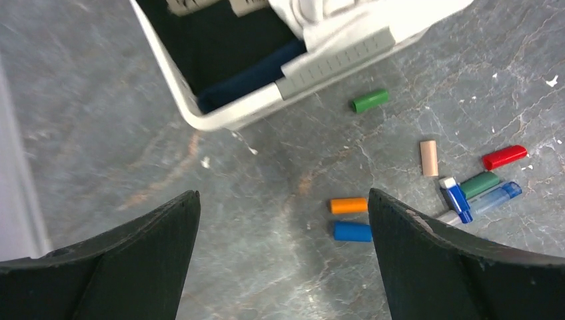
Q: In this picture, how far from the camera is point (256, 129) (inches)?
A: 10.7 inches from the camera.
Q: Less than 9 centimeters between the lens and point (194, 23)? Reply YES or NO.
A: NO
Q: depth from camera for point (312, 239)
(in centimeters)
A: About 26.1 centimeters.
